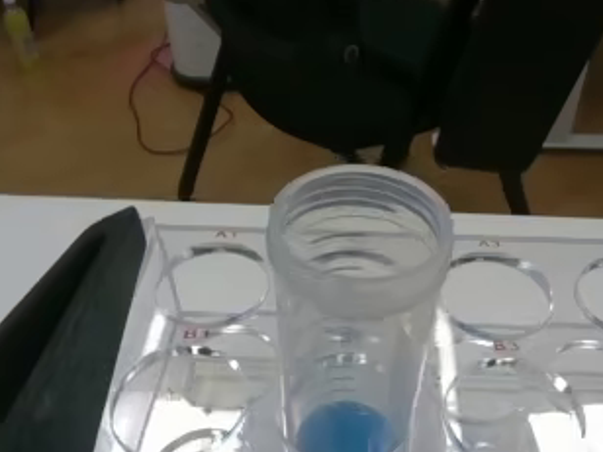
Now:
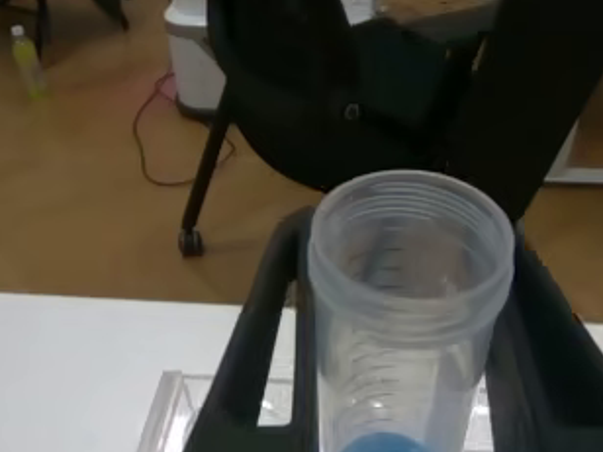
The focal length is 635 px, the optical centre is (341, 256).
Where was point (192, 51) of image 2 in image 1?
[188, 17]
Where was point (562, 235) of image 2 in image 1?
[567, 201]
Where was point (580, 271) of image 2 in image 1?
hidden
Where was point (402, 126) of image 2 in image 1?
[404, 71]
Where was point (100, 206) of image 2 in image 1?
[95, 174]
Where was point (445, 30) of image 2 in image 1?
out of view
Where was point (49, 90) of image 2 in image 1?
[43, 61]
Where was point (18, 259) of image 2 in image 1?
hidden
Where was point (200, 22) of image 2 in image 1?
out of view
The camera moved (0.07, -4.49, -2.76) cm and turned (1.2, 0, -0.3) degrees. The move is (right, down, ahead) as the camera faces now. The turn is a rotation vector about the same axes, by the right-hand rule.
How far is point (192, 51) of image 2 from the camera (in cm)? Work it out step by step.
Same point in image 1: (188, 17)
Lens distortion: small
With the camera's turn undone = (188, 17) rotated by (-1.2, 0, 0.3) degrees = (190, 31)
Disparity in y = 31 - 51 = -20 px
Pixels from centre = 31 - 256 = -225 px
Depth = (focal length * move down - pixels from centre * move ahead) / disparity = (635 * (-4.49) - (-225) * (-2.76)) / (-20) = (-2851.15 - 621) / (-20) = -3472.15 / (-20) = 173.6 cm
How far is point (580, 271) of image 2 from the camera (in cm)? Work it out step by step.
Same point in image 1: hidden, so can't triangulate
Estimated depth: about 138.2 cm
